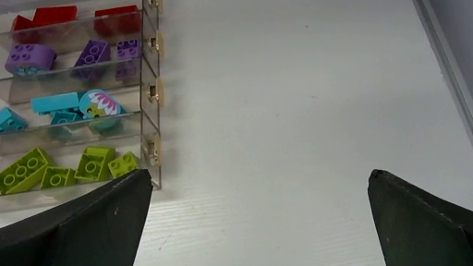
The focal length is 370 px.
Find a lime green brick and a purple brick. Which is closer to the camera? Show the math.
Lime green brick: at (23, 175), depth ≈ 44.2 cm
Purple brick: at (27, 58), depth ≈ 49.5 cm
Compare the depths: 44.2 < 49.5
Answer: lime green brick
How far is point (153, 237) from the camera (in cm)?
42.1
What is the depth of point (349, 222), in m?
0.412
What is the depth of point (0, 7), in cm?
52.8
